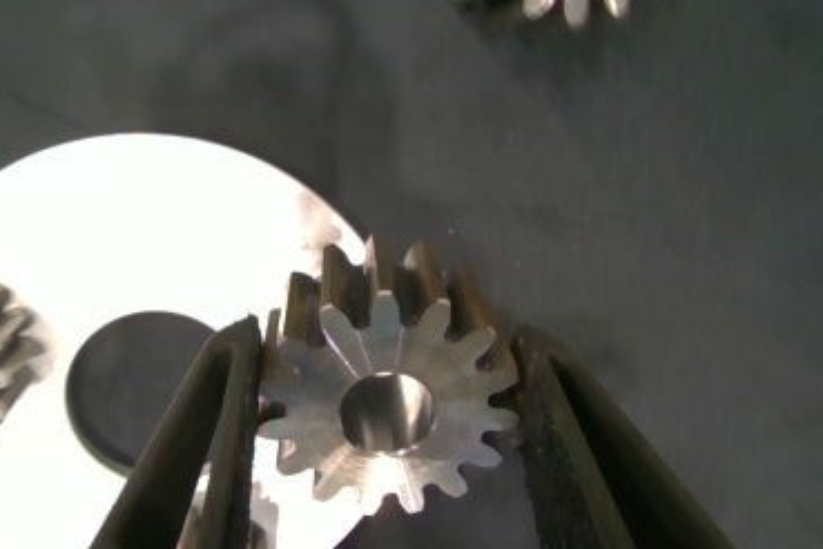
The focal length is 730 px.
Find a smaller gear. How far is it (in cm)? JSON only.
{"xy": [386, 402], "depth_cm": 11.4}
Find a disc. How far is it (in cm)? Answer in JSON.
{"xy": [23, 233], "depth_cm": 17.6}
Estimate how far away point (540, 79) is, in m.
0.19
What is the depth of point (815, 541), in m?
0.25
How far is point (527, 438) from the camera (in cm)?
11.1
